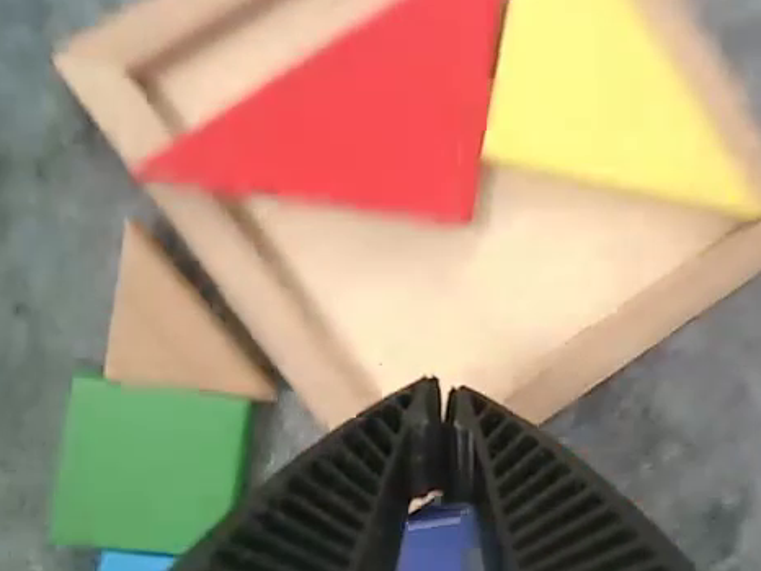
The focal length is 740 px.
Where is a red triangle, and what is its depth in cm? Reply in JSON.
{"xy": [376, 123], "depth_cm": 16.2}
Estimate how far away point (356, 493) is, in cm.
9.9
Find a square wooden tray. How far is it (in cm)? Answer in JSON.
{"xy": [525, 304], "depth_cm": 17.5}
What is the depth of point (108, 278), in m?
0.163
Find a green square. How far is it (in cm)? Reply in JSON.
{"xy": [151, 465], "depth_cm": 15.9}
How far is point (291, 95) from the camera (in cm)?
15.9
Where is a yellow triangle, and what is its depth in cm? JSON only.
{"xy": [593, 103], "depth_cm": 16.7}
